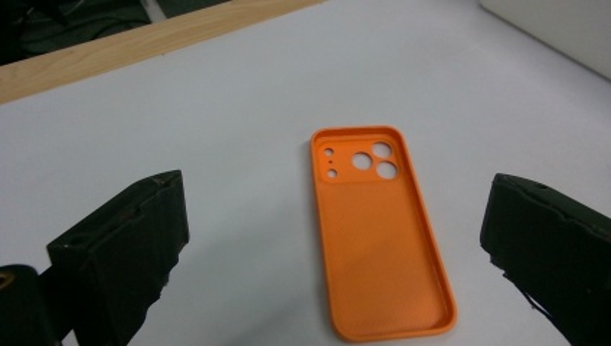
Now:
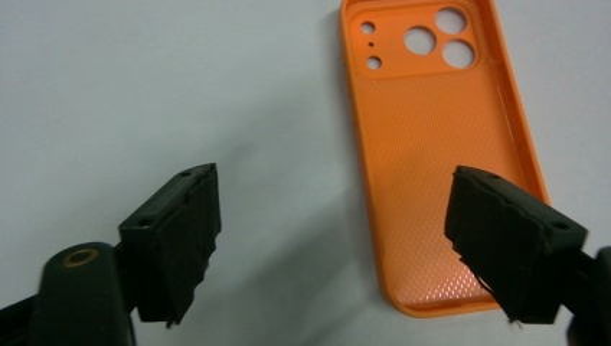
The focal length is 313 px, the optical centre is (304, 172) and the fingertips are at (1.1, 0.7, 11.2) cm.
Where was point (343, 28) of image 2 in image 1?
[312, 151]
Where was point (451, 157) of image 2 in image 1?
[382, 237]
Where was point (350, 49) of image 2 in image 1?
[316, 164]
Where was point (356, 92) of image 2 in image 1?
[318, 191]
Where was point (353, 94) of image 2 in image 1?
[316, 192]
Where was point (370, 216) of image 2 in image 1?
[325, 272]
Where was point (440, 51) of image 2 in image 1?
[375, 168]
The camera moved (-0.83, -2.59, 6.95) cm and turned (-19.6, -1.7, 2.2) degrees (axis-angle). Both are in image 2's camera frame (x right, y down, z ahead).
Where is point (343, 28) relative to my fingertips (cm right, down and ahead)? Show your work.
Match in image 1: (312, 151)
Lens distortion: small
Corrected for the turn = (312, 151) rotated by (19.6, 1.7, -2.2) degrees = (319, 36)
Disparity in x = 319 - 343 = -24 px
Pixels from centre = 319 - 304 = 15 px
Depth = (focal length * move right - pixels from centre * move ahead) / disparity = (313 * (-0.83) - 15 * 6.95) / (-24) = (-259.79 - 104.25) / (-24) = -364.04 / (-24) = 15.2 cm
Right of the camera = (x - centre x) * depth / focal length = (343 - 304) * 15.2 / 313 = 1.9 cm
Down from the camera = (y - centre y) * depth / focal length = (28 - 172) * 15.2 / 313 = -7.0 cm
From the fingertips = (right, down, depth) - fingertips = (1.9, -7.0, 15.2) - (1.1, 0.7, 11.2) = (0.8, -7.7, 4.0) cm
Would closing now pinch that exact spot? no
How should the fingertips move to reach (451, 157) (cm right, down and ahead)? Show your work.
Match in image 1: (382, 237)
Lens distortion: small
Corrected for the turn = (382, 237) rotated by (19.6, 1.7, -2.2) degrees = (392, 126)
Disparity in x = 392 - 451 = -59 px
Pixels from centre = 392 - 304 = 88 px
Depth = (focal length * move right - pixels from centre * move ahead) / disparity = (313 * (-0.83) - 88 * 6.95) / (-59) = (-259.79 - 611.6) / (-59) = -871.39 / (-59) = 14.8 cm
Right of the camera = (x - centre x) * depth / focal length = (451 - 304) * 14.8 / 313 = 7.0 cm
Down from the camera = (y - centre y) * depth / focal length = (157 - 172) * 14.8 / 313 = -0.7 cm
From the fingertips = (right, down, depth) - fingertips = (7.0, -0.7, 14.8) - (1.1, 0.7, 11.2) = (5.9, -1.4, 3.6) cm
Would closing now pinch that exact spot? no
